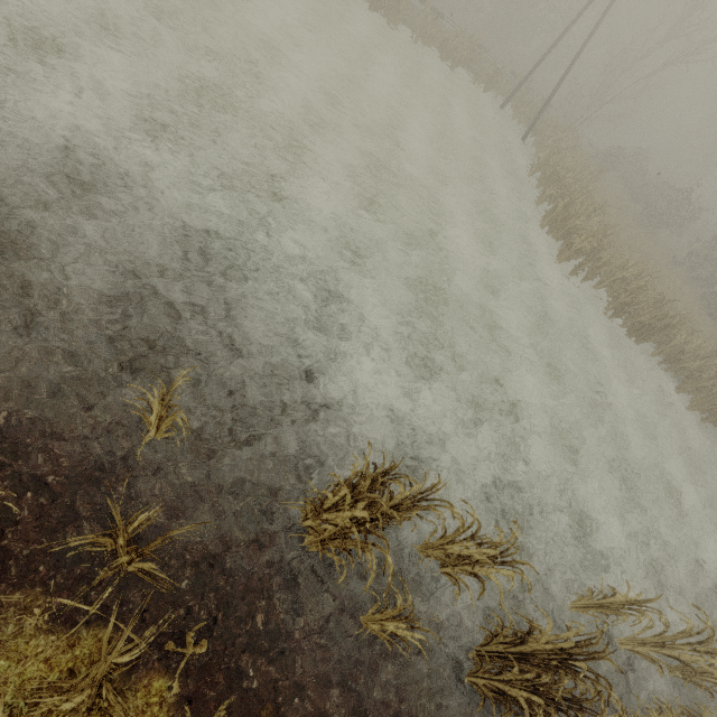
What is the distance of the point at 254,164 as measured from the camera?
8328 millimetres

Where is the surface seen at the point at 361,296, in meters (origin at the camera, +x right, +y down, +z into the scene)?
(0.06, -1.37, 7.90)

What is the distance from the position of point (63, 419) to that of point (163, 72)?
856cm

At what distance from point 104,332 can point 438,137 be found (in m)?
16.6

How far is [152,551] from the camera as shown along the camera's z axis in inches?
151

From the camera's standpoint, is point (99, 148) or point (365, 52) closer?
point (99, 148)

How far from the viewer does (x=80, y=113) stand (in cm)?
641

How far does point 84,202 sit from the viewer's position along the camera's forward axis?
18.2 ft

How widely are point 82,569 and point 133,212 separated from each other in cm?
520

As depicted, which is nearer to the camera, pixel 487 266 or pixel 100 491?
pixel 100 491

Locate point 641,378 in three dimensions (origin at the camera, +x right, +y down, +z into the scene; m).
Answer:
(10.87, 0.75, 13.77)

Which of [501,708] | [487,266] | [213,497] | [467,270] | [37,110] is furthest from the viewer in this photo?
[487,266]

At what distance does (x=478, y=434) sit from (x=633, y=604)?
3.47 meters

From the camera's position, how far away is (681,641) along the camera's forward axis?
294 inches

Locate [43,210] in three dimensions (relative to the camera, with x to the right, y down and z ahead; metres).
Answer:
(-4.54, -2.14, 5.16)

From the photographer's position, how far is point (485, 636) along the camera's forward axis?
480 centimetres

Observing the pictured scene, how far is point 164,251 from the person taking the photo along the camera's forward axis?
5836 mm

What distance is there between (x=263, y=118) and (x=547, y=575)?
12.3 meters

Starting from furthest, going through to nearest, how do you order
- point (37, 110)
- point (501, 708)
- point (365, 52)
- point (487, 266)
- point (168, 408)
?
point (365, 52)
point (487, 266)
point (37, 110)
point (501, 708)
point (168, 408)

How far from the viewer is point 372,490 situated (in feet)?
14.2

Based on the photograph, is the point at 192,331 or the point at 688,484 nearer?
the point at 192,331

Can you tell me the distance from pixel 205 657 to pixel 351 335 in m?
5.12
